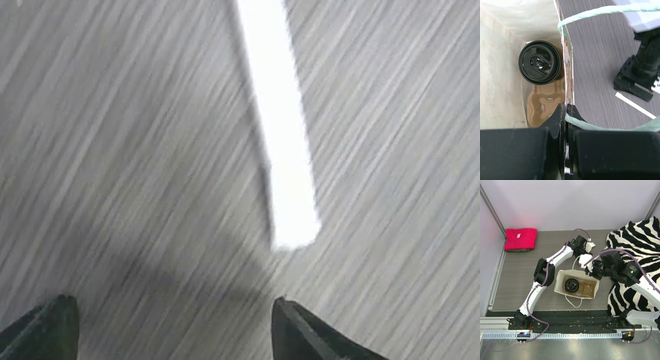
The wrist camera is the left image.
What is the lateral distance, with direction, from the gripper tips to the white strip seen at (272, 93)? In centimetres, please. Answer: right by 2.7
What's the range from the camera to the white strip seen at (272, 93)? In centimetres, please. Just the number. Answer: 14.4
